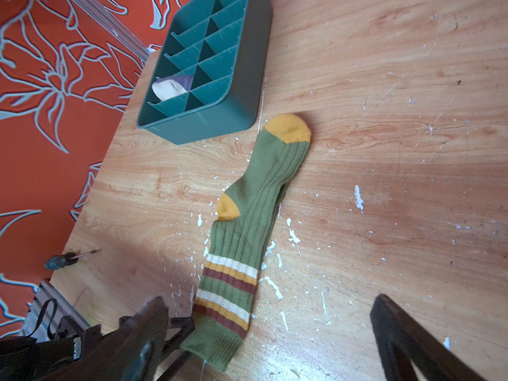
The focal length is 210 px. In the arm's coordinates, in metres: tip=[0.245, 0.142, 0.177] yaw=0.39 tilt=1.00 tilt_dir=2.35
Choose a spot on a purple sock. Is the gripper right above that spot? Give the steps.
Purple sock: at (170, 87)
Going straight down, the gripper lands at: (346, 294)
Offset right in the picture ≈ -0.256 m
Offset up in the picture ≈ 0.332 m
Picture right, in the arm's axes = (cos(yaw), sin(yaw)) = (cos(0.39), sin(0.39)) = (0.925, 0.380)
Picture up, in the arm's axes = (-sin(yaw), cos(yaw)) = (-0.380, 0.925)
Move = offset right × picture right + offset up × picture up = -0.256 × (0.925, 0.380) + 0.332 × (-0.380, 0.925) = (-0.363, 0.210) m
Target = tip + move = (0.245, 0.142) + (-0.363, 0.210) = (-0.118, 0.352) m
Distance to move = √((-0.363)² + 0.210²) = 0.419 m
Lined up (within 0.02 m)? 0.419 ≥ 0.02, so no
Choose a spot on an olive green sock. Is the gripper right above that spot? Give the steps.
Olive green sock: at (253, 204)
Going straight down, the gripper lands at: (346, 294)
Offset right in the picture ≈ -0.111 m
Offset up in the picture ≈ 0.111 m
Picture right, in the arm's axes = (cos(yaw), sin(yaw)) = (cos(0.39), sin(0.39)) = (0.925, 0.380)
Picture up, in the arm's axes = (-sin(yaw), cos(yaw)) = (-0.380, 0.925)
Move = offset right × picture right + offset up × picture up = -0.111 × (0.925, 0.380) + 0.111 × (-0.380, 0.925) = (-0.145, 0.060) m
Target = tip + move = (0.245, 0.142) + (-0.145, 0.060) = (0.100, 0.202) m
Distance to move = √((-0.145)² + 0.060²) = 0.157 m
Lined up (within 0.02 m)? 0.157 ≥ 0.02, so no
